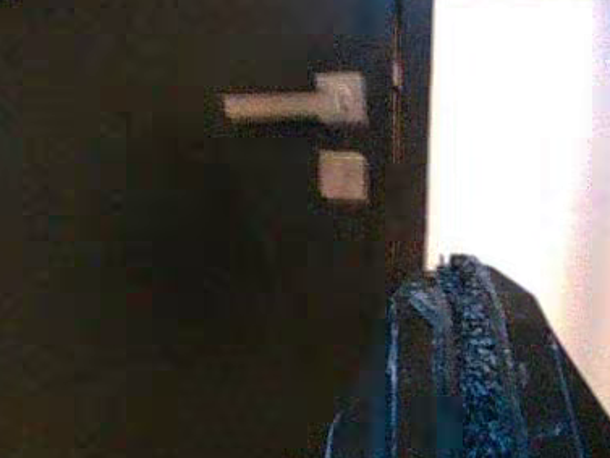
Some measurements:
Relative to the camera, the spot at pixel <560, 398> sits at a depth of 7.1cm.
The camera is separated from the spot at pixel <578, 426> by 6.8cm.
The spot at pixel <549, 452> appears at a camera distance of 6.8cm.
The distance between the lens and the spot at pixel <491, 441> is 7.1cm.
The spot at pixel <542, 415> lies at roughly 7.0cm from the camera.
